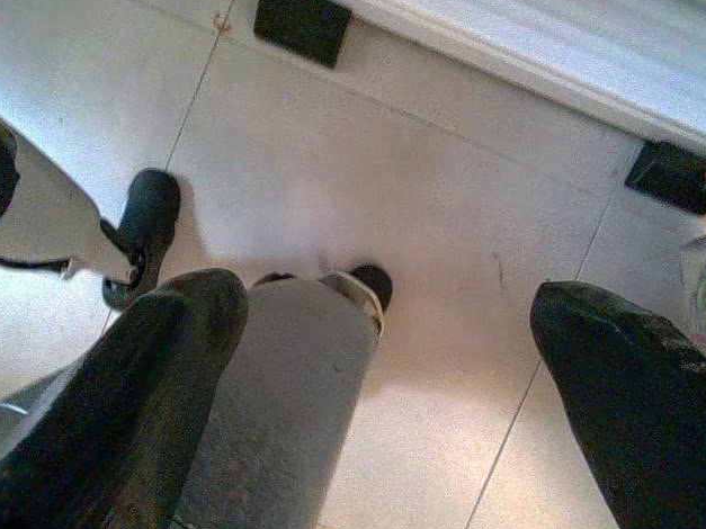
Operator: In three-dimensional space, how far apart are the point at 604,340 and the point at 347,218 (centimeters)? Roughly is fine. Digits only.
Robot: 53
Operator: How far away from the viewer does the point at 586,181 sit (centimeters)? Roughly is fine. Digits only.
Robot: 59
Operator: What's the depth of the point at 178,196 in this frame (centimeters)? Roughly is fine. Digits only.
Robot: 59
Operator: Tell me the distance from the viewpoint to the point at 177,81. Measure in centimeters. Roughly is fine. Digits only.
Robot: 57
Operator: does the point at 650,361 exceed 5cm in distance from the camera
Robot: Yes.
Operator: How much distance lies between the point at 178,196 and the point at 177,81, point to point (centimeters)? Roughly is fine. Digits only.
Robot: 14
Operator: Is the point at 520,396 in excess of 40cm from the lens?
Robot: Yes.
